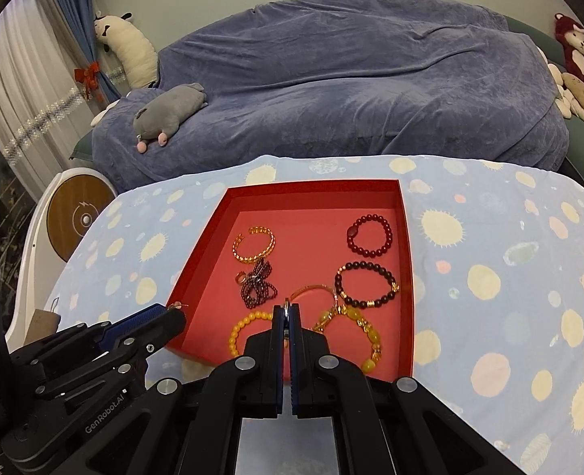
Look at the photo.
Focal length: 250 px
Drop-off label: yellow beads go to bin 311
What's the z-distance of the spot at (x=88, y=343) from the camera? Tell me briefly. -> Roughly 4.4 in.
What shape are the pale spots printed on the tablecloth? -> Round
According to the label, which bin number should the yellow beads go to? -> The yellow beads should go to bin 311.
Which has the lower depth value, the red tray at (x=407, y=263) or the spot at (x=270, y=225)? Tell me briefly. -> Looks like the red tray at (x=407, y=263).
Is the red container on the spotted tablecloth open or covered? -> The red container is open.
How far from the camera would you say the spot at (x=118, y=75) is? Tell me briefly. -> About 49.6 in from the camera.
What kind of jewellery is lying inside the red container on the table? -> Bracelets
